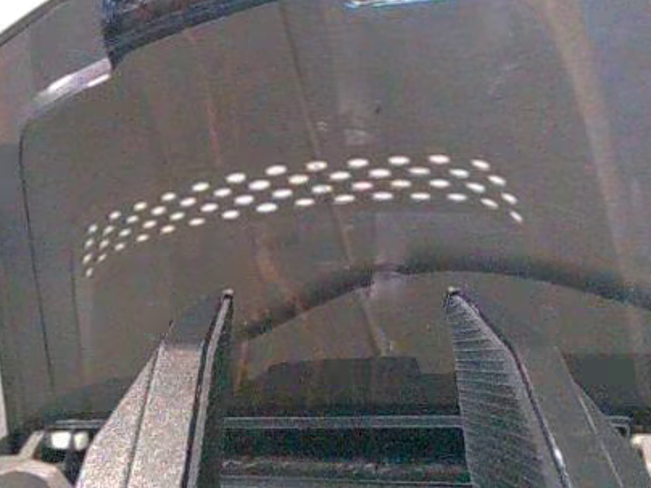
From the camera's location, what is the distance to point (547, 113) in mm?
305

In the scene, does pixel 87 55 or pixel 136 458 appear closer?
pixel 136 458

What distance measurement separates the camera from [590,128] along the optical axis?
0.299m

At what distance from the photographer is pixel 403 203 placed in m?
0.339

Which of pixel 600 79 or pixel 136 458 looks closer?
pixel 136 458

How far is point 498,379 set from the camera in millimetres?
91

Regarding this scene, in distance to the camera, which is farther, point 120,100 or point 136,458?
point 120,100

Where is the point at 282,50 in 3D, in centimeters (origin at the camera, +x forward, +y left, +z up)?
(34.0, 2.3, 10.3)

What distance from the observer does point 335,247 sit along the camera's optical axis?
357 millimetres

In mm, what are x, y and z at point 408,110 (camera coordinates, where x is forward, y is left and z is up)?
(327, -41, 67)

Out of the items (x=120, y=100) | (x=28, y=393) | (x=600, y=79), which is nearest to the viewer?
(x=600, y=79)

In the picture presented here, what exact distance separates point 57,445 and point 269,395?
0.147 m

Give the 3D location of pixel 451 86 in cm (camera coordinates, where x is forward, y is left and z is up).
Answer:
(31.7, -6.1, 7.7)

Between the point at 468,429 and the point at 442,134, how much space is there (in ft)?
0.773

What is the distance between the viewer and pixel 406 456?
0.346 meters

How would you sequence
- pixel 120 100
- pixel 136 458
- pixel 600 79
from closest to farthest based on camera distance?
pixel 136 458 → pixel 600 79 → pixel 120 100

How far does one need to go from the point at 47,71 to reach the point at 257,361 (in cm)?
22.6

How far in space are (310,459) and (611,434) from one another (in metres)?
0.305

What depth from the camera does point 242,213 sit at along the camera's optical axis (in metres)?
0.372

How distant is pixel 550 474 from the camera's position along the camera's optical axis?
0.242ft

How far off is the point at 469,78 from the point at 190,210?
0.571 ft

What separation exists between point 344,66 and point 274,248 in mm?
108

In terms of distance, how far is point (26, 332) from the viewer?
16.81 inches
